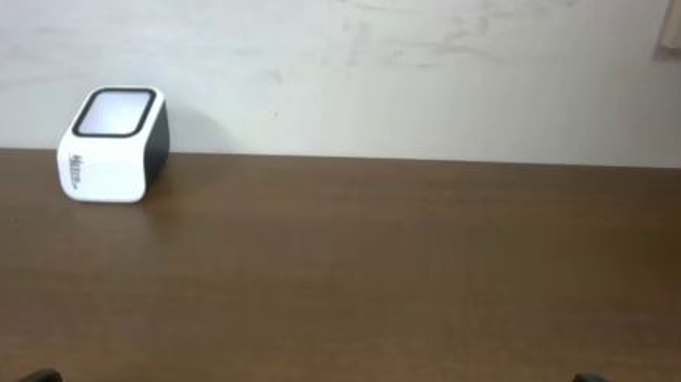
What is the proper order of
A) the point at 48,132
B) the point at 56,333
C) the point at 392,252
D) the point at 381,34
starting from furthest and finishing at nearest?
the point at 48,132 → the point at 381,34 → the point at 392,252 → the point at 56,333

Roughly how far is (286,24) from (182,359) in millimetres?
389

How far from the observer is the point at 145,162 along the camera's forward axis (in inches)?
19.83

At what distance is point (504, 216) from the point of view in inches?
20.23

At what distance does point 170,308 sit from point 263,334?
0.077 metres

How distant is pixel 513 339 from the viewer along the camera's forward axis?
35.5 cm

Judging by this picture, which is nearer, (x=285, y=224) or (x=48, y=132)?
(x=285, y=224)

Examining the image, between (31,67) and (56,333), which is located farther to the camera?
(31,67)

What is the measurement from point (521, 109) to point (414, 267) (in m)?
0.284

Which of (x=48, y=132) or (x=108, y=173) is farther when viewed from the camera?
(x=48, y=132)

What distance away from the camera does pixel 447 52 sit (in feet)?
1.905

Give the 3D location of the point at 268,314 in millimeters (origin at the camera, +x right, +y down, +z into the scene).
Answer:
(-54, 92, 368)

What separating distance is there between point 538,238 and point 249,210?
0.915 ft

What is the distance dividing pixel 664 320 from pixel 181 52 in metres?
0.537

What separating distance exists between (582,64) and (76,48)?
581mm

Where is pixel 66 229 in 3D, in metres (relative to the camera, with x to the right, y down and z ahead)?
(-0.261, 0.036, 0.463)

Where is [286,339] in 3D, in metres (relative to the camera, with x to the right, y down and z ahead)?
(-0.038, 0.103, 0.345)

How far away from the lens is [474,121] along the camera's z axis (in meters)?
0.616

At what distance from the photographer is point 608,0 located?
555mm

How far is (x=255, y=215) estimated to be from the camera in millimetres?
500

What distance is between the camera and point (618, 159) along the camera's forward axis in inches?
25.00

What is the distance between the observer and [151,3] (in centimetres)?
56.0

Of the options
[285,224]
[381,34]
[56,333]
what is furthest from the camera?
[381,34]
